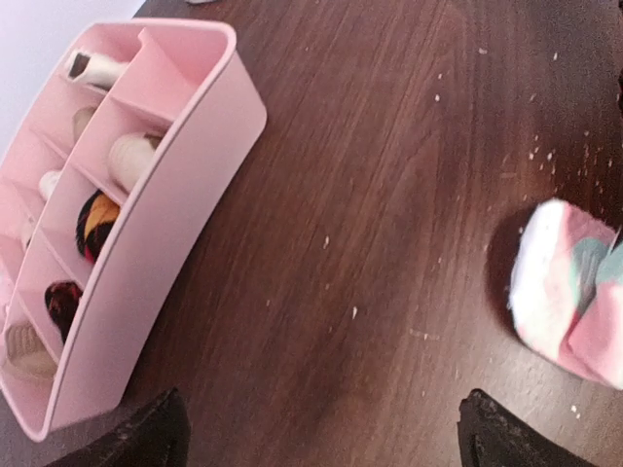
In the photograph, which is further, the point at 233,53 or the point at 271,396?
the point at 271,396

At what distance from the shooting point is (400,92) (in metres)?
0.22

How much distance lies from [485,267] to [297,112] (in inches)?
6.73

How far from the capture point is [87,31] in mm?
228

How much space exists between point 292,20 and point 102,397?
35.8 centimetres

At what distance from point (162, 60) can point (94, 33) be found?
0.12 metres

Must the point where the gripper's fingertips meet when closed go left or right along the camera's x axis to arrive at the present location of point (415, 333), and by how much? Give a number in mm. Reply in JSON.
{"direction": "right", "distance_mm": 55}

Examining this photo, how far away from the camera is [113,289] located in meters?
0.16

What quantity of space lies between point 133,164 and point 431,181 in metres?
0.20

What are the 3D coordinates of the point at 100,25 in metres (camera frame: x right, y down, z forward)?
(-0.219, -0.218, 0.228)

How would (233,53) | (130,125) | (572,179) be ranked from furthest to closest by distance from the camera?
(130,125), (572,179), (233,53)

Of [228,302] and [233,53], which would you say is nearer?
[233,53]

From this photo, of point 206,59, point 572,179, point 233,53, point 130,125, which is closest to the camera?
point 233,53

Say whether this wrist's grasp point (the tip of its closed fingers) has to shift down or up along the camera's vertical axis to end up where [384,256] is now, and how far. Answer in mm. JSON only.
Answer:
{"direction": "up", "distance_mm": 45}

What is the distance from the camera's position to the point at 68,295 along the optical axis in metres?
0.16

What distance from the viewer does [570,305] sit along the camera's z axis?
0.526 feet

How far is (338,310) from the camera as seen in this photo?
197 millimetres

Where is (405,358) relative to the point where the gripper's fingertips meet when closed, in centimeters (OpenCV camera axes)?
(4.9, 1.5, 8.9)

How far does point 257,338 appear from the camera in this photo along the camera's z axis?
0.20m

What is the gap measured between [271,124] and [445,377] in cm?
21.3

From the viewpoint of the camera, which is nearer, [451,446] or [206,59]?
[451,446]

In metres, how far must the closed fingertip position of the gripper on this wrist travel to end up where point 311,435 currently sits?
0.11

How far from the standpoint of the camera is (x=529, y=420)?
0.506ft

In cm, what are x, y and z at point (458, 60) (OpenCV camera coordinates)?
(10.7, -14.2, 21.3)

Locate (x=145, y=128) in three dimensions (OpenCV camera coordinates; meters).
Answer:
(-0.142, -0.093, 0.231)

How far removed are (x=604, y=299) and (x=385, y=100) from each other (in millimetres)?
205

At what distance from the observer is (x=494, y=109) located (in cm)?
19.9
